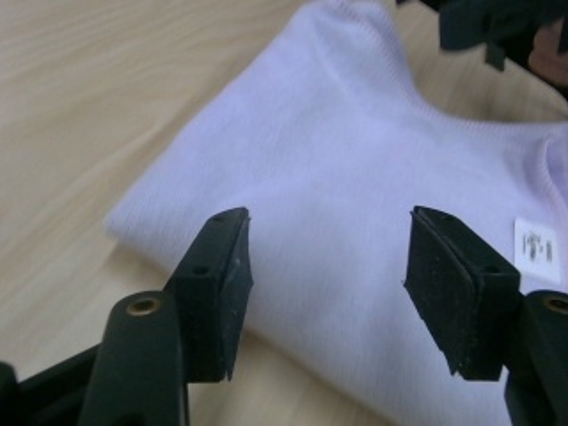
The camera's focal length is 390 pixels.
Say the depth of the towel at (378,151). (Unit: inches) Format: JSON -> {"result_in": 8}
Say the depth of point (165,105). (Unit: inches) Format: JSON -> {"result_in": 8}
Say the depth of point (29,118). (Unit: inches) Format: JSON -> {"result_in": 7}
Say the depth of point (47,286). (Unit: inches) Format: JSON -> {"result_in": 5}
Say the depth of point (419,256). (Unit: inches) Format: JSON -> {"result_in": 4}
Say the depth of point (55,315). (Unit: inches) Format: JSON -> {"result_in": 5}
